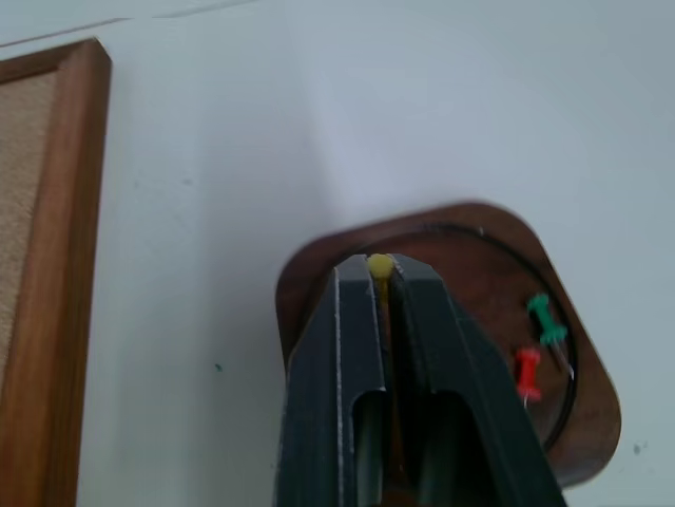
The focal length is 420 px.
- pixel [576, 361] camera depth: 5.2 inches
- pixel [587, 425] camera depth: 4.8 inches
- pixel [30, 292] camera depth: 6.4 inches
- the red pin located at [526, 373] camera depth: 5.1 inches
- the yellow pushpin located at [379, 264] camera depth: 3.6 inches
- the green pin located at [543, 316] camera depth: 5.4 inches
